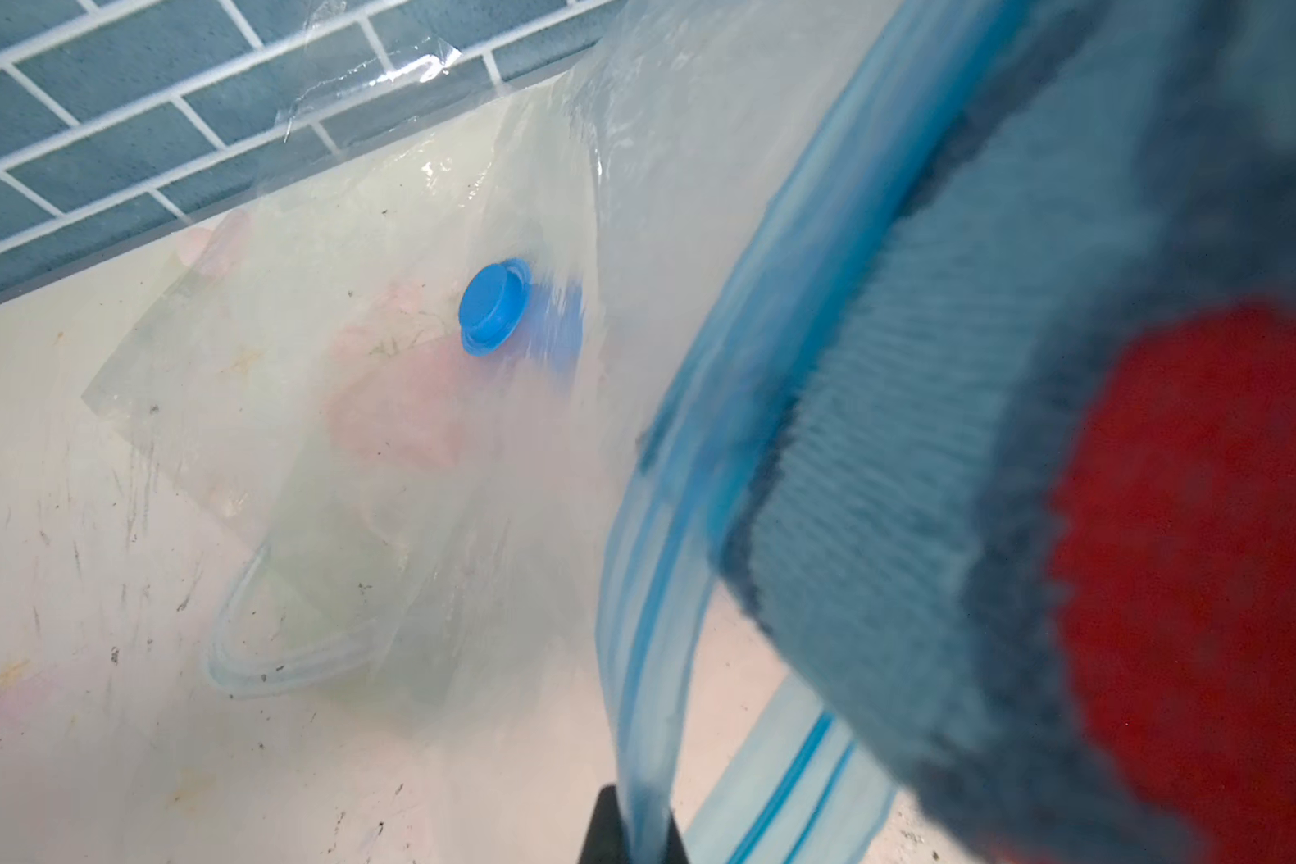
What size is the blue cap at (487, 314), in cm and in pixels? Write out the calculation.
Physical size ~ 5.3 cm
Edge pixels: (470, 353), (513, 259)
Apparent size = sqrt((513 - 470)**2 + (353 - 259)**2) = 103 px
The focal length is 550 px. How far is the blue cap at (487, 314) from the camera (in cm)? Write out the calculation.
Depth = focal length * physical size / apparent size = 550 * 5.3 / 103 = 28.3 cm
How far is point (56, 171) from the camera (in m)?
0.327
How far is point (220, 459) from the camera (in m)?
0.309
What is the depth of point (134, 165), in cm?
33.9
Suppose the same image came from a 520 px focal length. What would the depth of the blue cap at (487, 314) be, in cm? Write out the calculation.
Depth = focal length * physical size / apparent size = 520 * 5.3 / 103 = 26.8 cm
